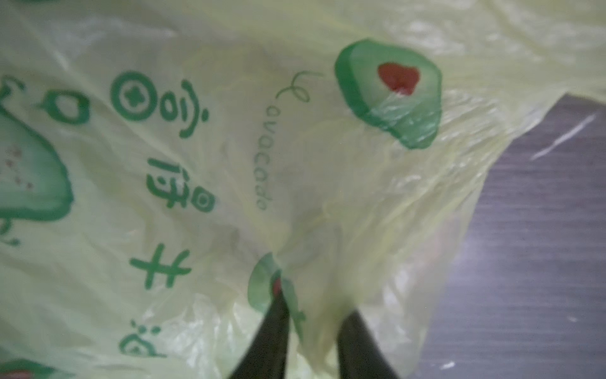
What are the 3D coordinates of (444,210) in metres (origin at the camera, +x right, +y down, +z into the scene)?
(0.055, 0.011, 0.087)

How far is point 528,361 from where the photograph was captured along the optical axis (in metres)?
0.107

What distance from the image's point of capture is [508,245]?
9.1 cm

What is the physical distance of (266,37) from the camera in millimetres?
70

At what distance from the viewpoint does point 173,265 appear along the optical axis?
9.2 centimetres

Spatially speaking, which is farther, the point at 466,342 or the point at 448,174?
the point at 466,342

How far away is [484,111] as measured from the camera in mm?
75

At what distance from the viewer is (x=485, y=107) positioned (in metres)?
0.075

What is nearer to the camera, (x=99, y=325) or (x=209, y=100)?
(x=209, y=100)

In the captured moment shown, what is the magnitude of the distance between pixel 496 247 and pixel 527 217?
0.052 ft

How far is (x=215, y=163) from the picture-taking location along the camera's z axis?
0.081 m

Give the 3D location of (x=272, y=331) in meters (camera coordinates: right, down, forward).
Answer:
(-0.012, 0.045, 0.067)

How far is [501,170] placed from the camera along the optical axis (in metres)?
0.082

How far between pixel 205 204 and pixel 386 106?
78mm

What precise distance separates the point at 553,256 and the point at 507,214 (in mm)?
29

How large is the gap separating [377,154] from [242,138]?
0.168 feet

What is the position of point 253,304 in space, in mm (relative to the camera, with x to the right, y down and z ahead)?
(-25, 52, 96)

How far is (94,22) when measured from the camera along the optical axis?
0.069 meters

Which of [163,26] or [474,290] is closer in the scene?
[163,26]

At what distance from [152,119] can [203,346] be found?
9.9 centimetres

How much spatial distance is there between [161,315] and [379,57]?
0.135m
